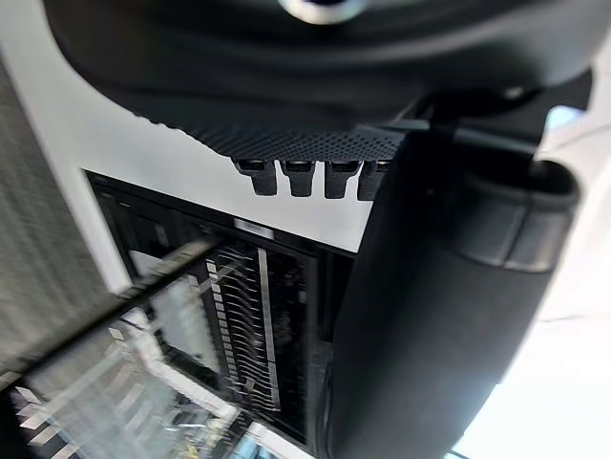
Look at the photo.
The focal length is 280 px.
| farther from camera (point x=363, y=435 vs point x=60, y=286) | Point x=60, y=286. |
| point x=553, y=32 camera depth | 4 cm. |
| sensor-to-point x=367, y=130 distance | 7 cm. |
| point x=263, y=420 depth (from camera) | 72 cm. |
